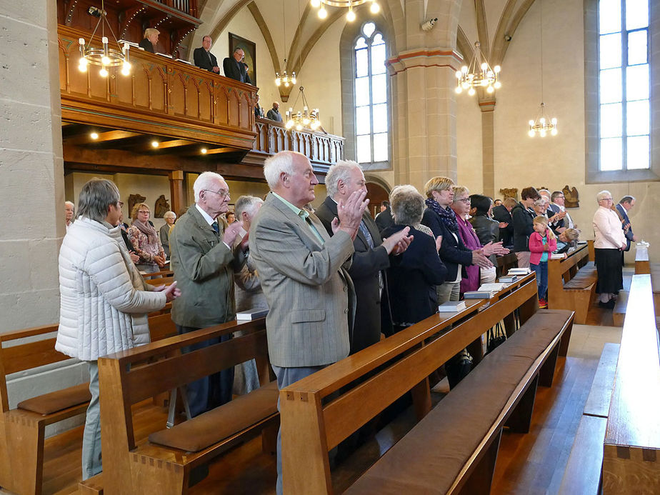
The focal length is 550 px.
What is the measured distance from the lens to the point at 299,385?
175 centimetres

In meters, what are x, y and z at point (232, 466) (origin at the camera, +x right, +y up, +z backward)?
(-0.49, -1.11, -2.78)

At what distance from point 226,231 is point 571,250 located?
6998mm

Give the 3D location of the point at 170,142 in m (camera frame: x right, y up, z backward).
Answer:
(-2.81, 1.85, -9.66)

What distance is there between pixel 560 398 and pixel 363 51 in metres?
15.4

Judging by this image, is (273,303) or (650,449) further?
(273,303)

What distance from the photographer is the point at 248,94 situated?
10.6 m

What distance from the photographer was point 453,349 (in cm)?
284

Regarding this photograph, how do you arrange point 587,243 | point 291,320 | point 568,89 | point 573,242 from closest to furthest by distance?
1. point 291,320
2. point 573,242
3. point 587,243
4. point 568,89

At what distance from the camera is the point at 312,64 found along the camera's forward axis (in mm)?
17797

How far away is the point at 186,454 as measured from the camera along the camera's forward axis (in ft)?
7.03

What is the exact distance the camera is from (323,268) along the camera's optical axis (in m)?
2.08

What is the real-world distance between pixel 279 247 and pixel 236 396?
1.85 meters

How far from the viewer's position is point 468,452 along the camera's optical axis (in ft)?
6.72

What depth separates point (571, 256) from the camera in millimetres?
7895

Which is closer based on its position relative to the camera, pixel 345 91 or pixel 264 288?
pixel 264 288

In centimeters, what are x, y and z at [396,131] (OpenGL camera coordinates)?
(129, 223, -1059)

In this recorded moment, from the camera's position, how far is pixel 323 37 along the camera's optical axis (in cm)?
1755

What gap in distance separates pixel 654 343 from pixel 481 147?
573 inches

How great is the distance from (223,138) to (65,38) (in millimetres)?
3081

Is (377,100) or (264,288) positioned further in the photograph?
(377,100)

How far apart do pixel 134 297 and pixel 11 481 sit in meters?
1.20

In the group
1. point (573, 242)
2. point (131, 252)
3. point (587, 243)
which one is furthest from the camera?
point (587, 243)
